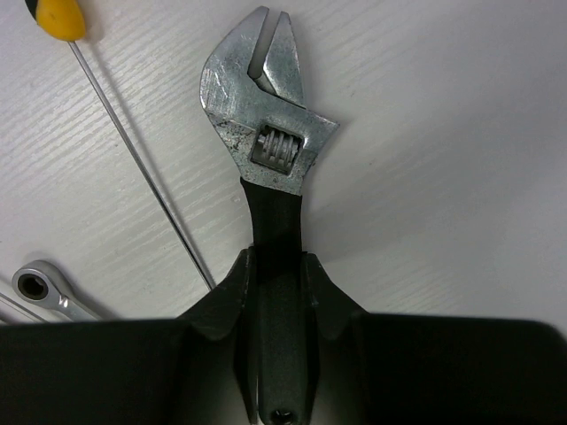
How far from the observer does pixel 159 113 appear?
129mm

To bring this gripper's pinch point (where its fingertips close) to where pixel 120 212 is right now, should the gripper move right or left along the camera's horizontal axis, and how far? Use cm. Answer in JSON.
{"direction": "left", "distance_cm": 6.6}

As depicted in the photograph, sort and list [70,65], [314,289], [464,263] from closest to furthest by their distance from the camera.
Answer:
1. [314,289]
2. [70,65]
3. [464,263]

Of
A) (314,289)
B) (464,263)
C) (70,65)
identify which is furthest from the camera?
(464,263)

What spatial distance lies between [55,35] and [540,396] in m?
0.148

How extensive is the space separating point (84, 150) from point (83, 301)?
7.1 cm

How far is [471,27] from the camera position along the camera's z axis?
0.386 feet

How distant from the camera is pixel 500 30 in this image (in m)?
0.118

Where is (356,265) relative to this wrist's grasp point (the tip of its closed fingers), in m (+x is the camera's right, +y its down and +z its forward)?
(0.033, 0.002, 0.001)

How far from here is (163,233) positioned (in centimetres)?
14.6

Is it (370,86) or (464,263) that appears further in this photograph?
(464,263)

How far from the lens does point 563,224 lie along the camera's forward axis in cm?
14.2

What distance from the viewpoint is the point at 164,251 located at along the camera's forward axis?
149 millimetres

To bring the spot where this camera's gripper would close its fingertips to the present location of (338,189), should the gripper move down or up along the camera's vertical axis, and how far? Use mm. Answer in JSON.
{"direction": "up", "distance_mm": 29}

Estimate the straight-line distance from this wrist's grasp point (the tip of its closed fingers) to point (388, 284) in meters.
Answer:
0.049

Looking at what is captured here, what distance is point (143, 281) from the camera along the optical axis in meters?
0.154

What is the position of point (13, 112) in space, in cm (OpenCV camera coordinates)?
(-10.1, -3.7, 13.0)

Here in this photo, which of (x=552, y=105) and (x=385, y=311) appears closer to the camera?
(x=552, y=105)

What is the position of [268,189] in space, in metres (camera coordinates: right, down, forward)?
(-0.004, -0.008, 0.133)

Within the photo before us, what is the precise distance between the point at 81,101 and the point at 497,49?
150mm

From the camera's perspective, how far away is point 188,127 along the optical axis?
0.131m

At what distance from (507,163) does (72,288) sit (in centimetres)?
19.1

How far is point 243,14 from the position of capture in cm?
11.8

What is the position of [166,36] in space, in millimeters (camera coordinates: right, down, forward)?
(-40, -61, 120)

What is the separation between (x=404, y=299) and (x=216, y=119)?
11.1cm

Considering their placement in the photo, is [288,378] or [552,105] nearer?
[552,105]
